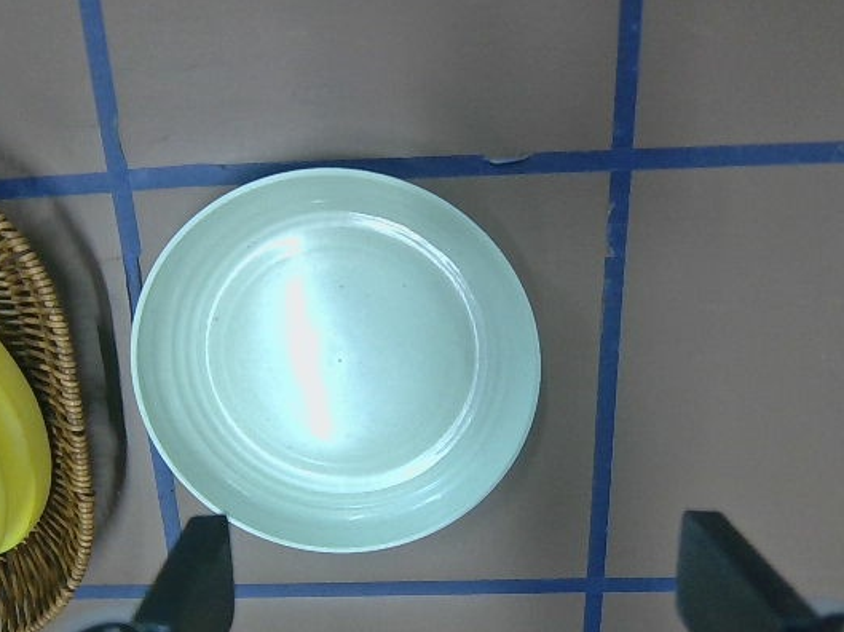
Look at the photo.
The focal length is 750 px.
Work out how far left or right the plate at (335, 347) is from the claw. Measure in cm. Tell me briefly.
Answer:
Roughly 4.8 cm to the left.
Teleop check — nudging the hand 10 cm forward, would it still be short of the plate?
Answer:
Yes
